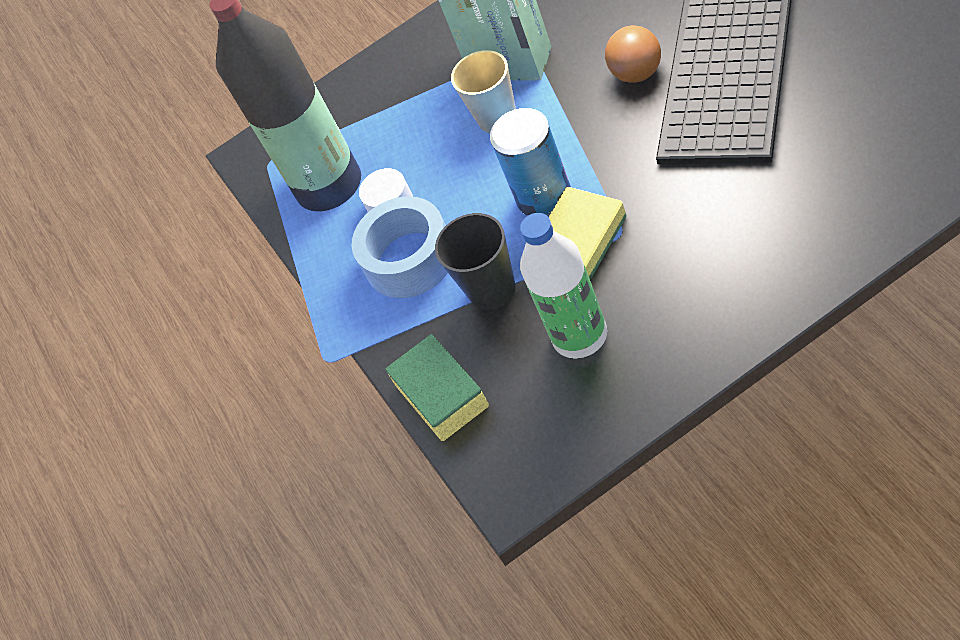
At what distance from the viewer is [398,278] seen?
61.30 inches

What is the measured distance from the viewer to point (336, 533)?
2.306 metres

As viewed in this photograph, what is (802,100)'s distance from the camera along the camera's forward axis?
5.213 ft

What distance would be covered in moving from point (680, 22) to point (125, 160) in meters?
1.615

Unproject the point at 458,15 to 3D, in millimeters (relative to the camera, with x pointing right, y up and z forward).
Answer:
(-26, 362, 1654)

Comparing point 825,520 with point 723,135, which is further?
point 825,520

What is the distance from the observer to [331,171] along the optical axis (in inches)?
65.07

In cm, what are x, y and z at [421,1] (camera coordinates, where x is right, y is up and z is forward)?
(-12.5, 68.2, 297.8)

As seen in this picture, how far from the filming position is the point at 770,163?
5.092 ft

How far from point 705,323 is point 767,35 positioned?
1.297 feet

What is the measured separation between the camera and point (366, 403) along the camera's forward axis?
7.990 feet

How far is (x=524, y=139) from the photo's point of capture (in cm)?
150.5

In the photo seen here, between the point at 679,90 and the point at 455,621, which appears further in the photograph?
the point at 455,621

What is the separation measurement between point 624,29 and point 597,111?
0.331 ft

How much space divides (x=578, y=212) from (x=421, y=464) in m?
0.888

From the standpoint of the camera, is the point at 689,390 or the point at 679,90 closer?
the point at 689,390

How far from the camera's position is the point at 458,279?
4.892ft
